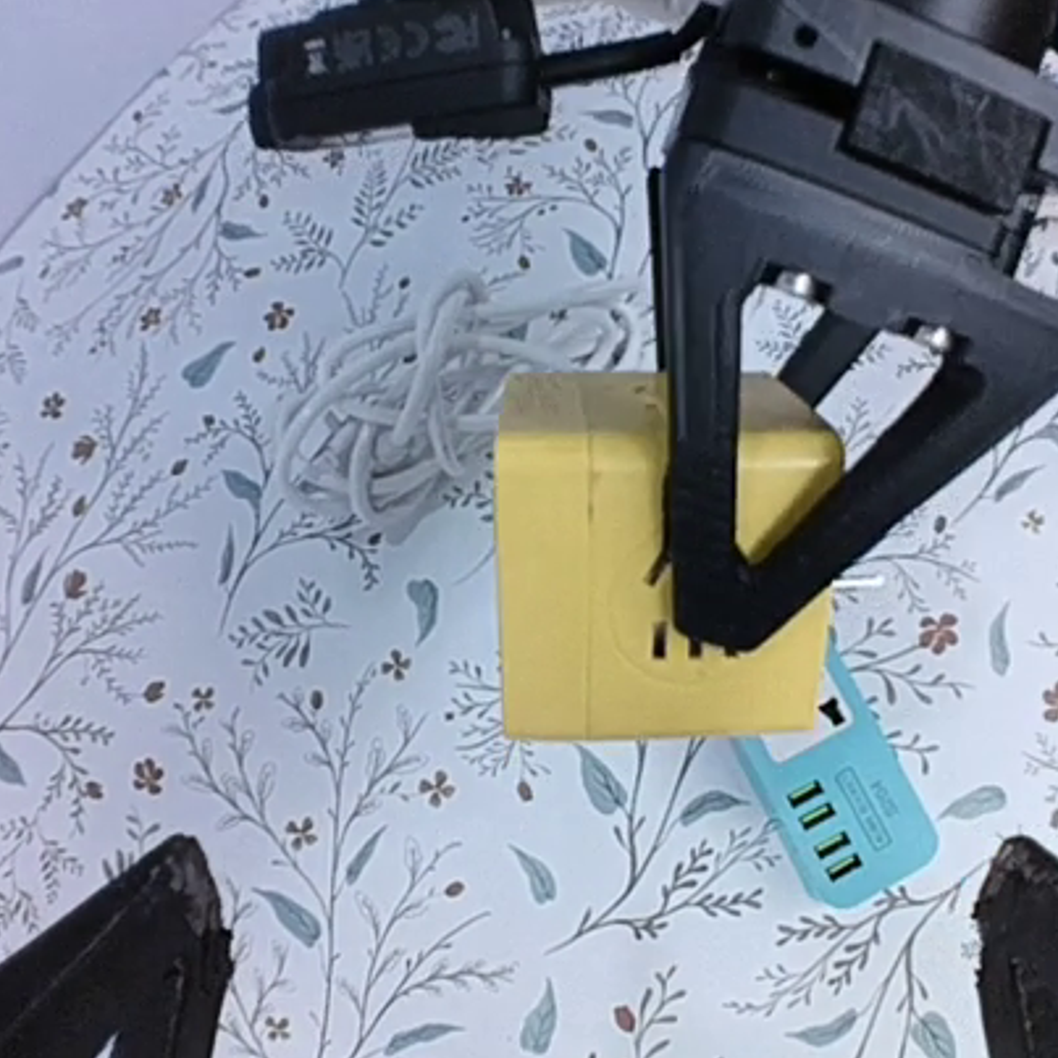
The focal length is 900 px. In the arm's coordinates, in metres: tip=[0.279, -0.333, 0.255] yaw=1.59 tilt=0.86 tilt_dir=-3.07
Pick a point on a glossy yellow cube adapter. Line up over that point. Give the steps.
Glossy yellow cube adapter: at (599, 668)
Spot straight below the gripper: (643, 851)
Offset right in the picture ≈ -0.002 m
Offset up in the picture ≈ 0.037 m
Picture right, in the arm's axes = (cos(yaw), sin(yaw)) = (cos(1.59), sin(1.59)) = (-0.019, 1.000)
Picture up, in the arm's axes = (-sin(yaw), cos(yaw)) = (-1.000, -0.019)
Move = offset right × picture right + offset up × picture up = -0.002 × (-0.019, 1.000) + 0.037 × (-1.000, -0.019) = (-0.037, -0.003) m
New position = tip + move = (0.279, -0.333) + (-0.037, -0.003) = (0.242, -0.336) m
Length of the move = √((-0.037)² + (-0.003)²) = 0.037 m
Lined up before the move (within 0.02 m)? 0.037 ≥ 0.02, so no
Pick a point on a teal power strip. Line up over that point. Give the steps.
Teal power strip: at (857, 830)
Spot straight below the gripper: (643, 851)
Offset right in the picture ≈ 0.078 m
Offset up in the picture ≈ 0.005 m
Picture right, in the arm's axes = (cos(yaw), sin(yaw)) = (cos(1.59), sin(1.59)) = (-0.019, 1.000)
Picture up, in the arm's axes = (-sin(yaw), cos(yaw)) = (-1.000, -0.019)
Move = offset right × picture right + offset up × picture up = 0.078 × (-0.019, 1.000) + 0.005 × (-1.000, -0.019) = (-0.006, 0.078) m
New position = tip + move = (0.279, -0.333) + (-0.006, 0.078) = (0.273, -0.255) m
Length of the move = √((-0.006)² + 0.078²) = 0.078 m
Lined up before the move (within 0.02 m)? 0.078 ≥ 0.02, so no
